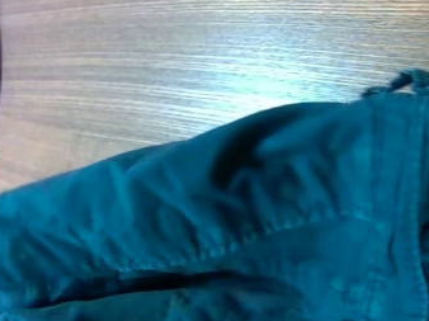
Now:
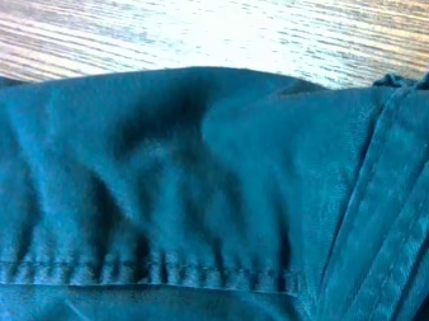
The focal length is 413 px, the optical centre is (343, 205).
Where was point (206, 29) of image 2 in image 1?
[289, 81]
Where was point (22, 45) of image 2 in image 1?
[173, 103]
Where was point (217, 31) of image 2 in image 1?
[296, 81]
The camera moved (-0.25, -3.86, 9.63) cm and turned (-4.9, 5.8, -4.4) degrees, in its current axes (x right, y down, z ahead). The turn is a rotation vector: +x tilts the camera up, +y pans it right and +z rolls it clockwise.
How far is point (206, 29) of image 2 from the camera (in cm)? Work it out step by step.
Same point in image 1: (289, 81)
Lens distortion: small
Without the rotation = (289, 81) rotated by (4.9, -5.8, 4.4) degrees = (255, 33)
Parallax in x = 255 - 206 = 49 px
Pixels from centre = 255 - 343 = -88 px
Depth = (focal length × move right - pixels from centre × move ahead) / parallax = (413 × (-0.25) - (-88) × 9.63) / 49 = (-103.25 - (-847.44)) / 49 = 744.19 / 49 = 15.2 cm
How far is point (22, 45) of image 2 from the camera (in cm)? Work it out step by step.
Same point in image 1: (173, 103)
Lens distortion: too large to triangulate
Depth by eye ≈ 18.4 cm
